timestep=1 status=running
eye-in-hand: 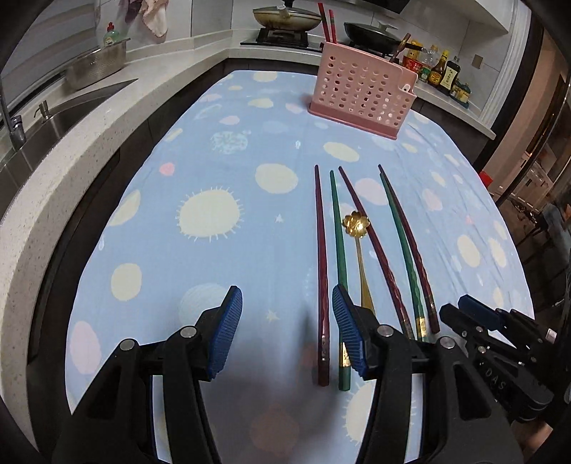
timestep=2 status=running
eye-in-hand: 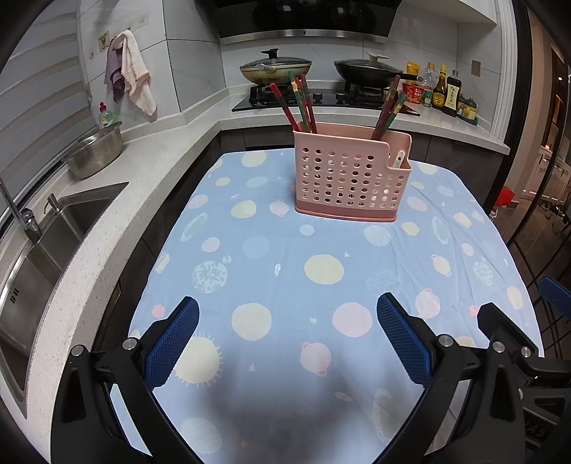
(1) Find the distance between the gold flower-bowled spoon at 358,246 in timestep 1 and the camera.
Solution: Close to 21 cm.
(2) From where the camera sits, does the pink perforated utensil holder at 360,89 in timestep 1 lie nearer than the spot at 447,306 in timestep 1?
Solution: no
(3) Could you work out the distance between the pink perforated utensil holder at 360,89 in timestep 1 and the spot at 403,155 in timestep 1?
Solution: My estimate is 14 cm.
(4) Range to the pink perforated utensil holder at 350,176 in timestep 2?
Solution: Looks like 31 cm.
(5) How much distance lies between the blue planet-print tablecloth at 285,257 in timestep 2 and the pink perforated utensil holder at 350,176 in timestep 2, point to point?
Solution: Around 15 cm, point to point.
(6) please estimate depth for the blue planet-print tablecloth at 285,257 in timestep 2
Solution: It's roughly 31 cm from the lens.
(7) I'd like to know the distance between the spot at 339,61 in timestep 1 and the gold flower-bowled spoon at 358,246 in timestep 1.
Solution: I get 30 cm.
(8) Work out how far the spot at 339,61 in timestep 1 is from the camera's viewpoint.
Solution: 27 cm.
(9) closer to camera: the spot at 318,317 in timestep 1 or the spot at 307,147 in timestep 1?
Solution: the spot at 318,317 in timestep 1
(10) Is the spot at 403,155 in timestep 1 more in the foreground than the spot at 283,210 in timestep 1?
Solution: no
